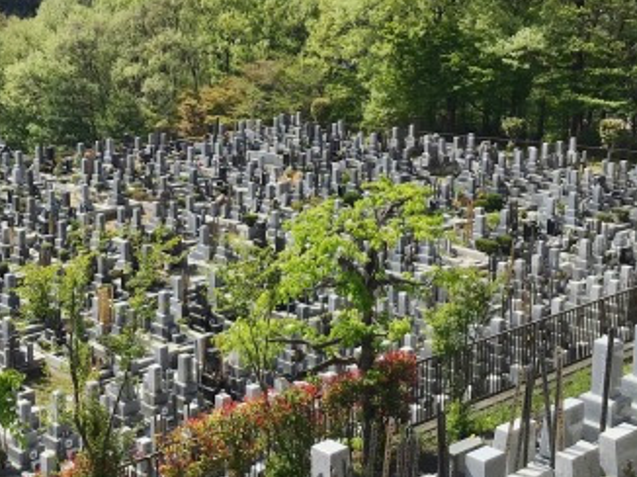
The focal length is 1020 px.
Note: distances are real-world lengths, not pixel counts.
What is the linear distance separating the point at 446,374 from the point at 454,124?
3256 centimetres

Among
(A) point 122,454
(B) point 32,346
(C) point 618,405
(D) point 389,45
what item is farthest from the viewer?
(D) point 389,45

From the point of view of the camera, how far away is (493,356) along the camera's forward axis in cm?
1719

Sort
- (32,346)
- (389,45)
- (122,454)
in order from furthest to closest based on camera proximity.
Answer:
(389,45) → (32,346) → (122,454)

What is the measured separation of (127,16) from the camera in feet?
163

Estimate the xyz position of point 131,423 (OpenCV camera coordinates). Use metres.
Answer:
(-3.30, 3.27, 17.99)

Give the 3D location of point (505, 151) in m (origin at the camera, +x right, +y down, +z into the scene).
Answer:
(7.50, -3.56, 42.33)

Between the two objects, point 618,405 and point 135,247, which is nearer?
point 618,405

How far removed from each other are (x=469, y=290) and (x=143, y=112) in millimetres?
34016

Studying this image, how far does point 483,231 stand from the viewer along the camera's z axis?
2980cm

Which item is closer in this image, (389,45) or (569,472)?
(569,472)

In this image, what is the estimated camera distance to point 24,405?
1759cm

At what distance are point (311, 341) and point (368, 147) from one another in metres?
27.6

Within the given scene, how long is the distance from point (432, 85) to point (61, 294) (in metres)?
33.3

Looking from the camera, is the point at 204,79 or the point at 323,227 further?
the point at 204,79

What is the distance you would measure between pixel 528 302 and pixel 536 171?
15180 mm

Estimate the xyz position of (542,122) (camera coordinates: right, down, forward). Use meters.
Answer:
(9.60, -5.07, 45.30)

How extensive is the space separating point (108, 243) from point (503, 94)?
23.2 meters

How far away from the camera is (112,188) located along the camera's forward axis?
36.4 meters

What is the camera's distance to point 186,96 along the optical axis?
46.9 metres

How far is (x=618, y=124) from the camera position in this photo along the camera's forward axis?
4223 cm

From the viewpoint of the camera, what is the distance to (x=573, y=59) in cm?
4267

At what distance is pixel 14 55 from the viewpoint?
2037 inches
